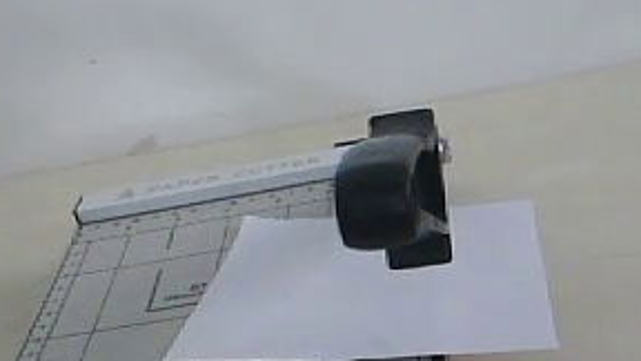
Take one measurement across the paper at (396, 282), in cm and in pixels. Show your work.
True size ~ 14.6 cm
Endpoints: (204, 294), (544, 274)
Size in pixels = sqrt((544 - 204)**2 + (294 - 274)**2) = 341 px
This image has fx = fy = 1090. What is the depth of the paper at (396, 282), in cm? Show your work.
Depth = focal length * true size / size in pixels = 1090 * 14.6 / 341 = 46.7 cm
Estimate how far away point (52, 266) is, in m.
0.613
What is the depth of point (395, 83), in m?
0.687
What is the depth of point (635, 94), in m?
0.633
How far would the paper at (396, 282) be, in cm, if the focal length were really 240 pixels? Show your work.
Depth = focal length * true size / size in pixels = 240 * 14.6 / 341 = 10.3 cm
